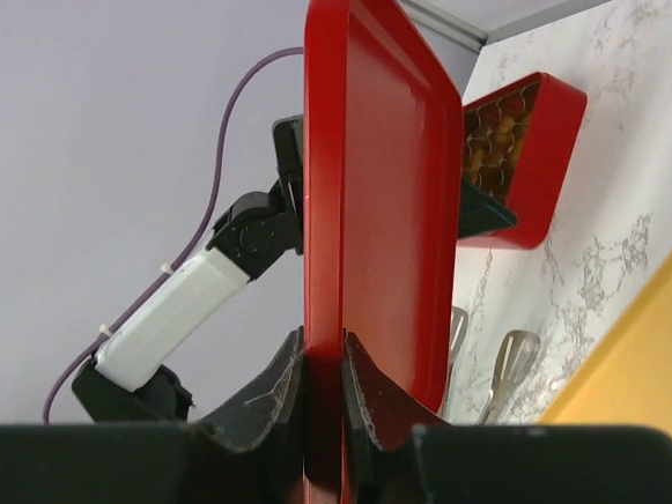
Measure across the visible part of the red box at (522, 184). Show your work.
Real span ≈ 18.2 cm
Opposite edges: (520, 248), (526, 78)
Span in the image = √((526 − 520)² + (248 − 78)²) = 170 px
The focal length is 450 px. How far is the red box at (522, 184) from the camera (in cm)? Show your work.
Depth = focal length × real span / span in the image = 450 × 18.2 / 170 = 48.2 cm
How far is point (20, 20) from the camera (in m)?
0.652
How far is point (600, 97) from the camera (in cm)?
46.2
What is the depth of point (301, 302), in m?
0.870
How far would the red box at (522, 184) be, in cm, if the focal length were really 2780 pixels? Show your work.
Depth = focal length × real span / span in the image = 2780 × 18.2 / 170 = 297.6 cm
